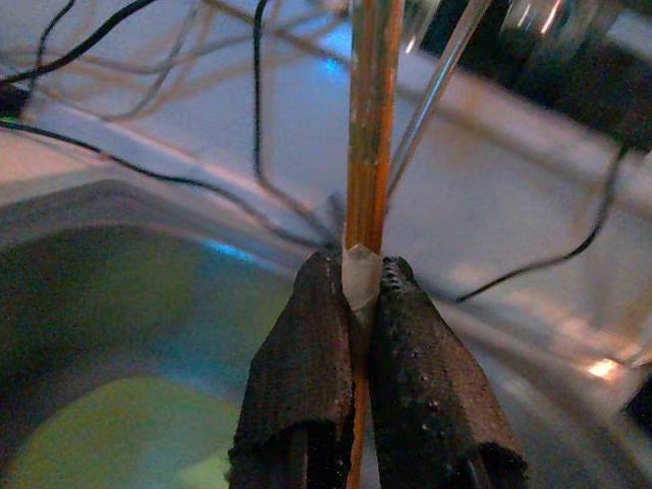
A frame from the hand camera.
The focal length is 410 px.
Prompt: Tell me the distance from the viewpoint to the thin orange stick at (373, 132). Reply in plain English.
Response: Its depth is about 7.1 centimetres.

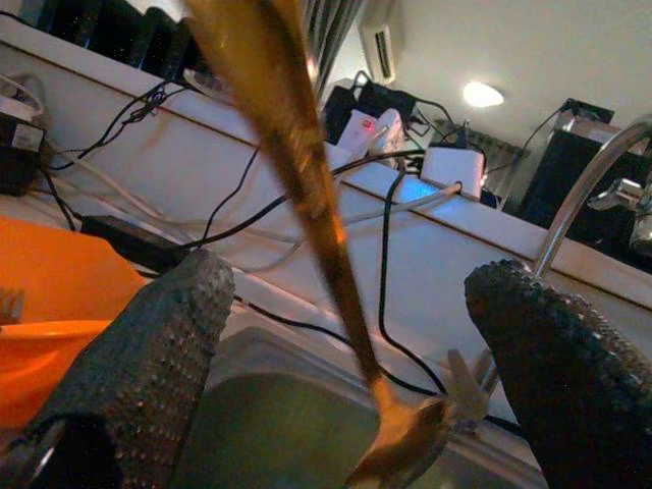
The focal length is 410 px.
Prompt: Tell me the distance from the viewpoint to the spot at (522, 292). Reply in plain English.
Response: Its depth is about 8.2 centimetres.

